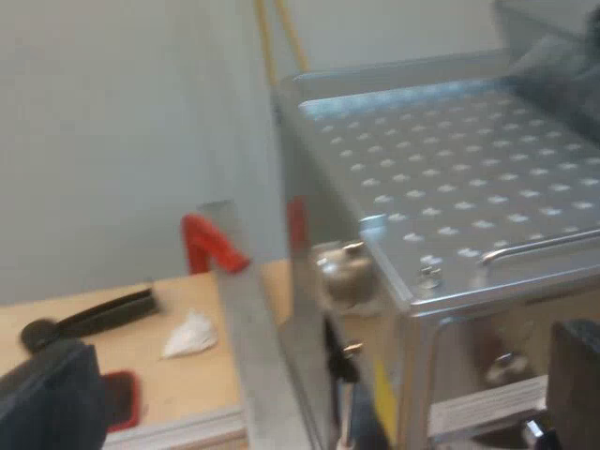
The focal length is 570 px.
**Of the two, the metal post and the espresso machine, which is closest to the camera?
(A) the metal post (B) the espresso machine**
B

**Before the grasp: does the crumpled white scrap fit within a 0.7 inches grip aperture?
(A) Yes (B) No**
B

**Compute the depth of the crumpled white scrap in camera coordinates.
(A) 41 inches (B) 24 inches (C) 69 inches (D) 14 inches**
B

**Longest visible extent of the crumpled white scrap?
(A) 2 inches (B) 1 inch**
A

**I'd like the distance from the camera to the wooden table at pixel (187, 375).
(A) 24 inches (B) 8 inches (C) 13 inches**
A

